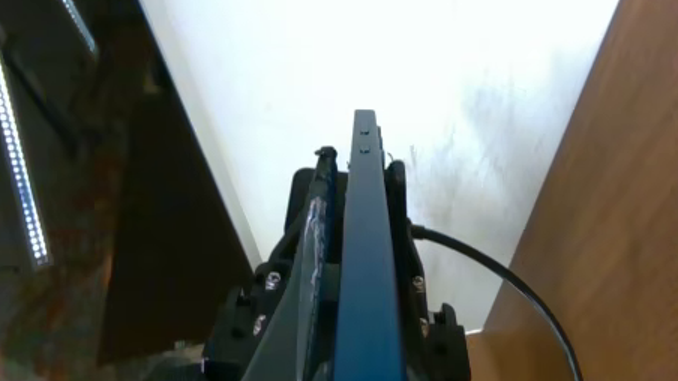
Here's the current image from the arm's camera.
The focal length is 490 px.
**How far away from the viewer does the surface at <512, 204> sit, in centimeters?**
62.2

**I need to know which is nearer the camera, the surface at <489, 50> or the surface at <303, 249>.**
surface at <303, 249>

**closest to cam between the surface at <453, 104> and the surface at <305, 14>?**
surface at <305, 14>

